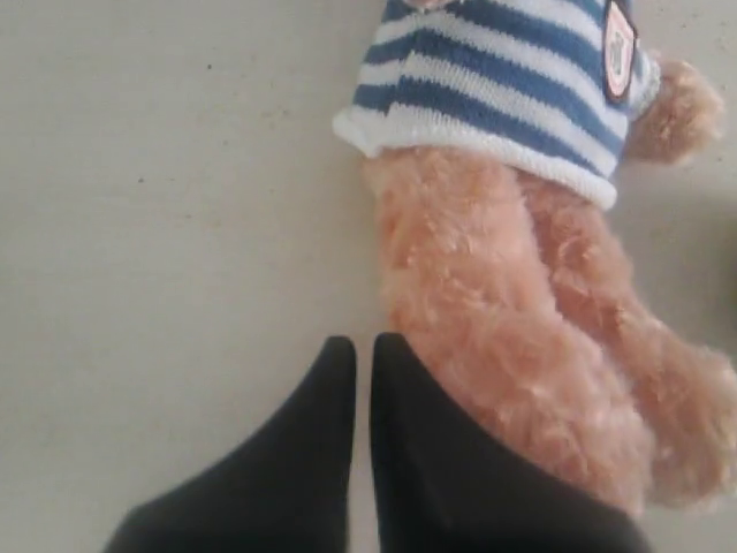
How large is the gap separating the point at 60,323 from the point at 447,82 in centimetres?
19.7

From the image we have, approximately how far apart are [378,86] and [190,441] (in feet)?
0.57

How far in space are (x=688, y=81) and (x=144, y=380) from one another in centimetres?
28.2

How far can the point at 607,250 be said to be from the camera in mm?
216

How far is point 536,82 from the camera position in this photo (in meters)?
0.19

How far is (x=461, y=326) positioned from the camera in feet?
0.53

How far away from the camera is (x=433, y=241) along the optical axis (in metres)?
0.18

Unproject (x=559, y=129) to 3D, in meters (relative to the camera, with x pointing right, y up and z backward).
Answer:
(0.068, 0.043, -0.200)

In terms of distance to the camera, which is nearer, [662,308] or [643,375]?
[643,375]

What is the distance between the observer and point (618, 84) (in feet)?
0.72

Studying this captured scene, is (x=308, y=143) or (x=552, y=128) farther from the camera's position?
(x=308, y=143)

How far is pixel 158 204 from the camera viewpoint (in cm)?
26.8

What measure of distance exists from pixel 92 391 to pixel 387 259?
0.15 metres

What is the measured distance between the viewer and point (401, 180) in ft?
0.62

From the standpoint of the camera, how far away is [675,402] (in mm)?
188

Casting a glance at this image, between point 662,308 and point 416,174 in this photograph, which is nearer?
point 416,174

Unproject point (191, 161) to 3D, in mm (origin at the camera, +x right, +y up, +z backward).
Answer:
(-84, 43, -272)

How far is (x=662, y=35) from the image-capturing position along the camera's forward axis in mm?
313

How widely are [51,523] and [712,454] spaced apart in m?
0.26

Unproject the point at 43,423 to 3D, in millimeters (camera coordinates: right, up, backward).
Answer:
(-140, -75, -248)

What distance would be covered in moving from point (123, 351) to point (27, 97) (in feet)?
0.42
